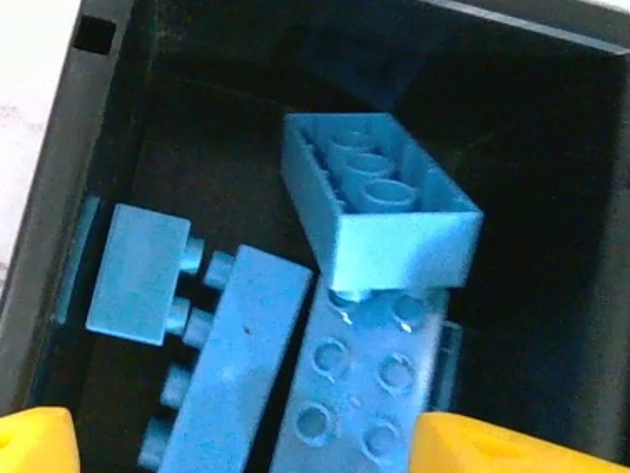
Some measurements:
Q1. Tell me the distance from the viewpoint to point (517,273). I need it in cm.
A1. About 16.4 cm.

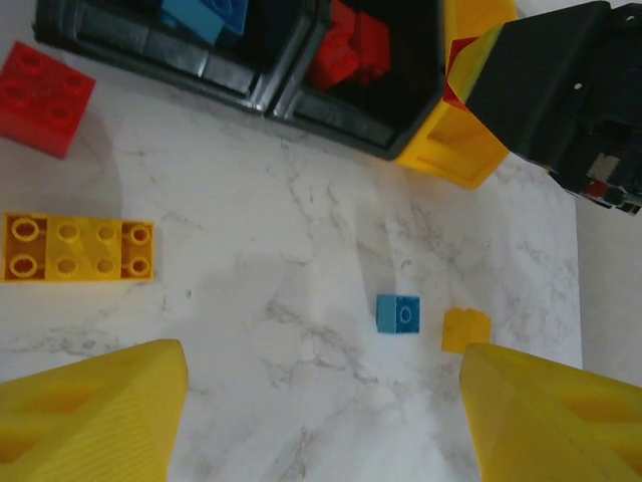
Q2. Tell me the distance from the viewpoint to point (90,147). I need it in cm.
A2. About 21.1 cm.

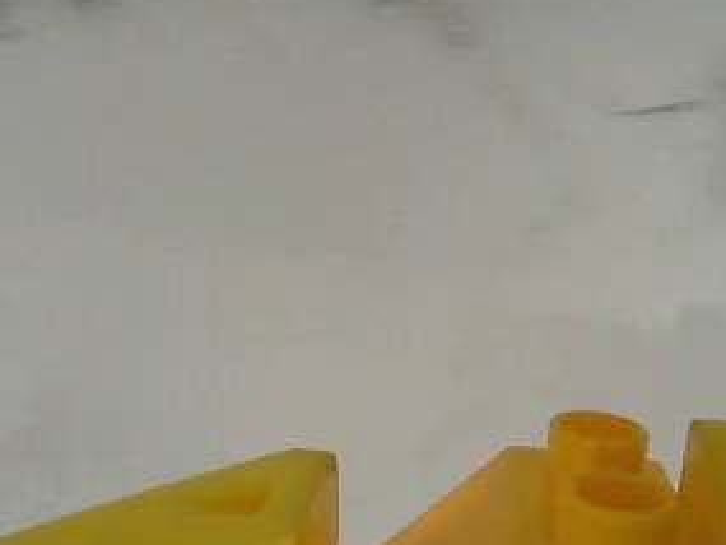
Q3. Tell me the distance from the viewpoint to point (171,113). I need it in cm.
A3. About 15.4 cm.

